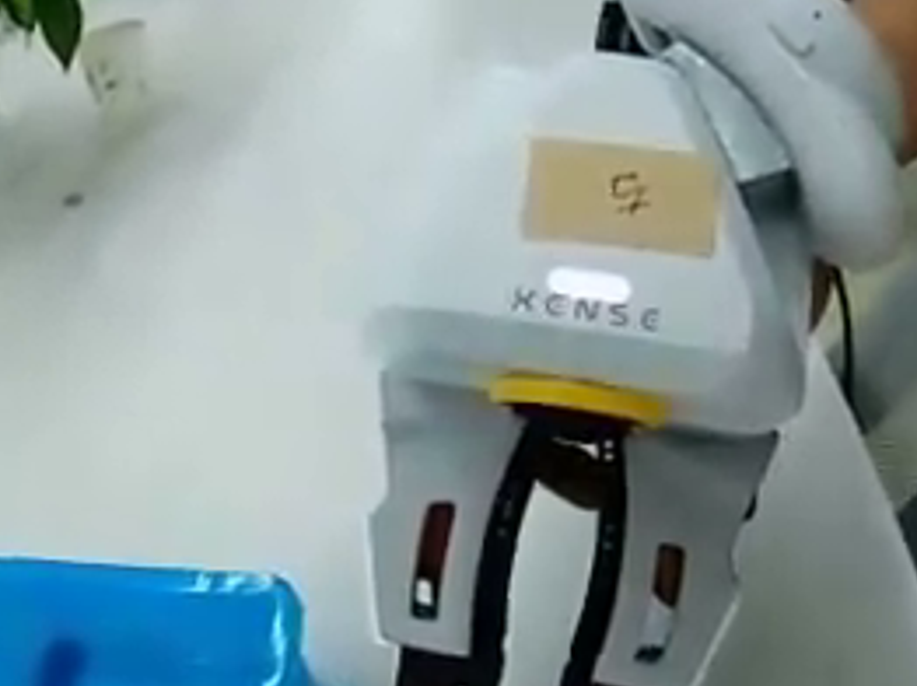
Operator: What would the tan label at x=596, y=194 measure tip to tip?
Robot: Around 1.0 in
